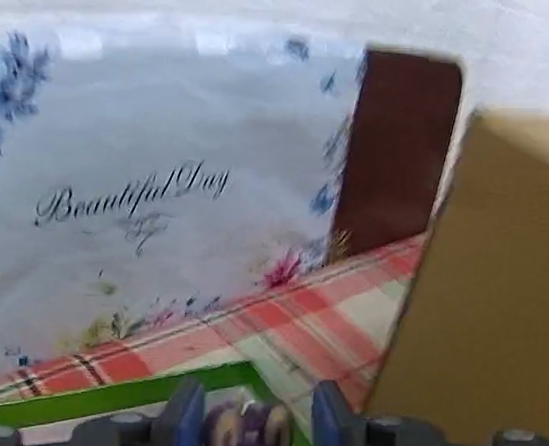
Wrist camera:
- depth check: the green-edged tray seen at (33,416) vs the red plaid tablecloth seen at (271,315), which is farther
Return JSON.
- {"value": "red plaid tablecloth"}
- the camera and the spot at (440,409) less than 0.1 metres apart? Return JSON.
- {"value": false}
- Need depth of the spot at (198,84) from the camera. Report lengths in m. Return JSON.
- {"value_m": 0.435}
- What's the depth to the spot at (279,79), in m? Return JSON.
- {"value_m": 0.491}
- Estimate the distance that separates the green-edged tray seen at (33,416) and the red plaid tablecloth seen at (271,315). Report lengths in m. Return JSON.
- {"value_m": 0.278}
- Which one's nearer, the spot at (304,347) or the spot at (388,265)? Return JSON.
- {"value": "spot at (304,347)"}
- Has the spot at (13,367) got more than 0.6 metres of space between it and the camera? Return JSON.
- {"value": false}
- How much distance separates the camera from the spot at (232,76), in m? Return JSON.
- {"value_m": 0.454}
